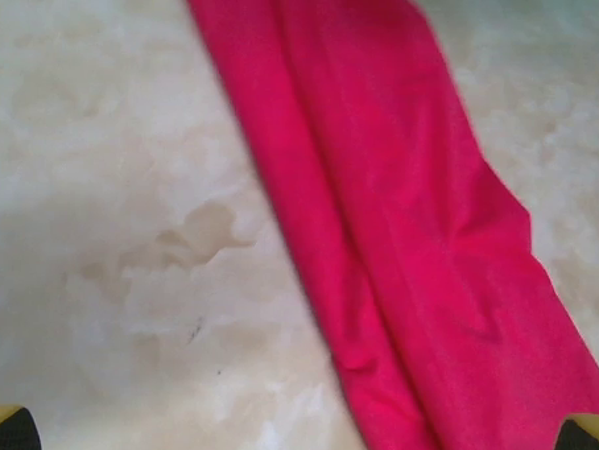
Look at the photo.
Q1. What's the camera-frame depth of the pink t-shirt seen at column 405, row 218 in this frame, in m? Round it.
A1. I'd say 0.28 m.

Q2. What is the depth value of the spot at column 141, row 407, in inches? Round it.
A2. Looks like 8 in.

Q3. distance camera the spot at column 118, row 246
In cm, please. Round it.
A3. Around 22 cm.

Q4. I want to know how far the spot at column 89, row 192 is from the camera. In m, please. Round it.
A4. Somewhere near 0.22 m.

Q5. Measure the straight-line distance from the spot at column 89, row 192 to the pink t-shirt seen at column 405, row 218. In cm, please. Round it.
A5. roughly 16 cm

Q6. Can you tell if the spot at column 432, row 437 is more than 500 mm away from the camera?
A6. No.

